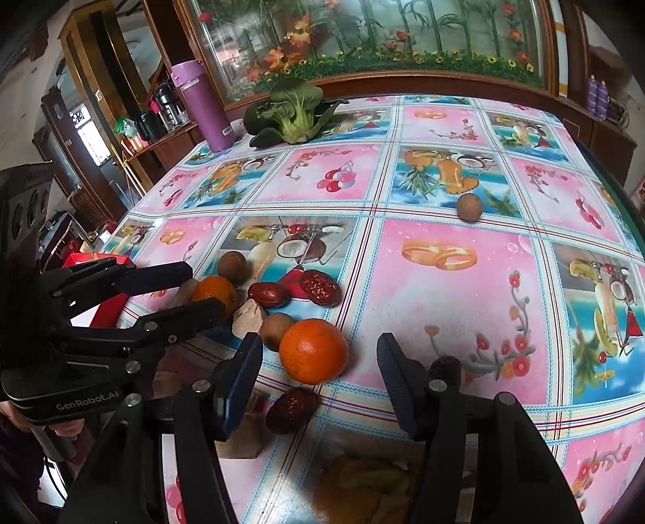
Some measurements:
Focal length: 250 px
- farther from camera: the point at 458,123 than the point at 354,363?
= Yep
- Which object, the point at 140,353 or the point at 284,339, has more distance to the camera?
= point at 284,339
- Say the depth of the point at 427,117. Measure in cm. Just the number.
= 30.7
